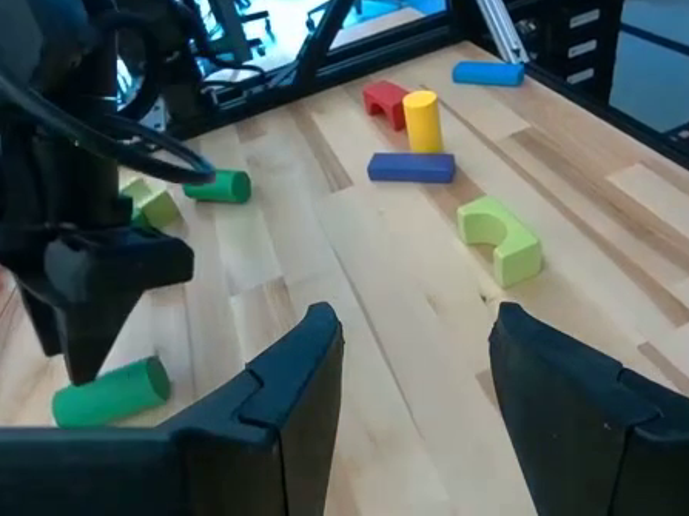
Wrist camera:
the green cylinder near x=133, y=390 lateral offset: left: 6.1 in
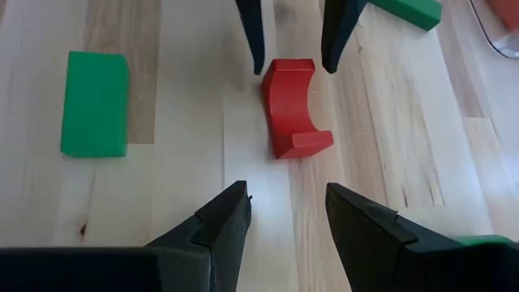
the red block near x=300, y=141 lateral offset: right: 0.4 in
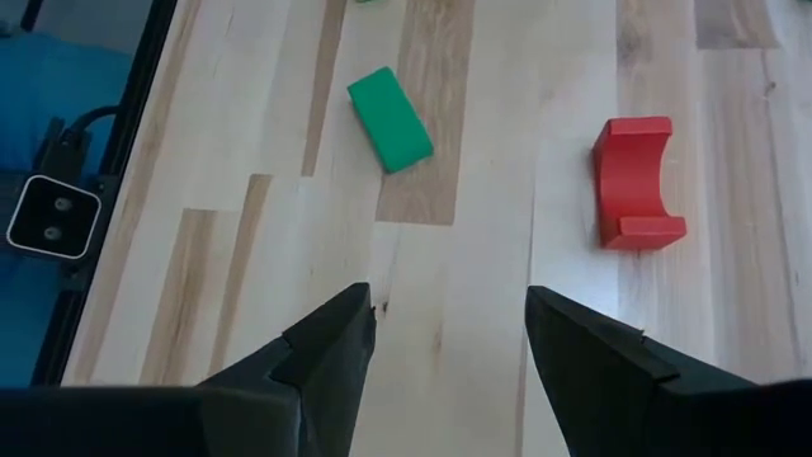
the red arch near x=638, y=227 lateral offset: right: 3.6 in
